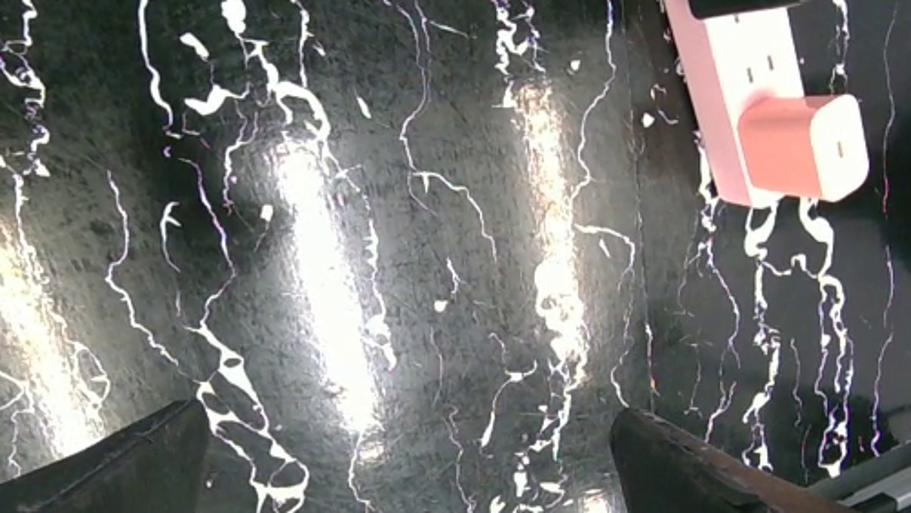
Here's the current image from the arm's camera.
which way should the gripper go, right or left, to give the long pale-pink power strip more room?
left

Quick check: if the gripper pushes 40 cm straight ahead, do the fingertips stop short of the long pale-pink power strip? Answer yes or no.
no

